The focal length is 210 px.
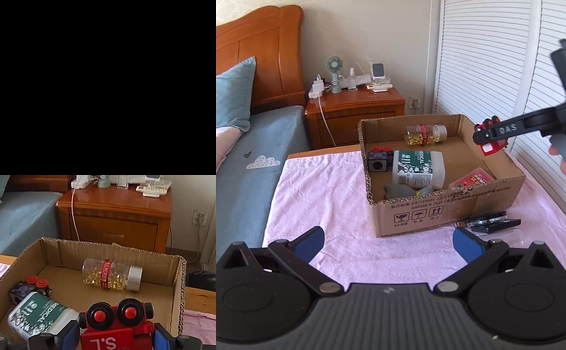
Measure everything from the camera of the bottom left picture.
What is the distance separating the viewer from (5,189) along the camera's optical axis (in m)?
1.084

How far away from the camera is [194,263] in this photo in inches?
52.39

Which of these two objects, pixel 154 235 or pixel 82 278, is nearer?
pixel 82 278

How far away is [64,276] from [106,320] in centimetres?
26.8

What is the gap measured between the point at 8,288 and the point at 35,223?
1.789ft

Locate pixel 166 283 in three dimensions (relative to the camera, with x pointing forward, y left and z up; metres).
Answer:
(0.356, -0.098, -0.035)

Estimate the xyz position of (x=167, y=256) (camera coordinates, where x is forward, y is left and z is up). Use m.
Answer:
(0.329, -0.093, 0.010)

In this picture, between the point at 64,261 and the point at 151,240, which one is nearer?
the point at 64,261

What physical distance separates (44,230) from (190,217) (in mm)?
823

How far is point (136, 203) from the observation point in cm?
85.5

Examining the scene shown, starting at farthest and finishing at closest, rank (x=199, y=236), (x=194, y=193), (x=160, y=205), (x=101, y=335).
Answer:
(x=199, y=236), (x=194, y=193), (x=160, y=205), (x=101, y=335)

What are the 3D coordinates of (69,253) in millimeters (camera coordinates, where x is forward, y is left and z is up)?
(378, 67, 16)

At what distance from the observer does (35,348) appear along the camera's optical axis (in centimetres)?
7.9

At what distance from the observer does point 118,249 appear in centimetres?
34.7

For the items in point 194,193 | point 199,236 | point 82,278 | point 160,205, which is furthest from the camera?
point 199,236

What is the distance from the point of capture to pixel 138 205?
2.742 feet

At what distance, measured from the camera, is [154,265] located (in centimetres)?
34.4

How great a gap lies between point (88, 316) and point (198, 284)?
2.835 ft

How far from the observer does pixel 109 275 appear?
0.330m

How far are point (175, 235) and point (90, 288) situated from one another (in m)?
1.049

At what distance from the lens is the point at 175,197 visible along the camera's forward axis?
3.763 feet

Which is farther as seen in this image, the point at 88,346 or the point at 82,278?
the point at 82,278

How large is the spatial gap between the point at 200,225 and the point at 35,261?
1.098 m
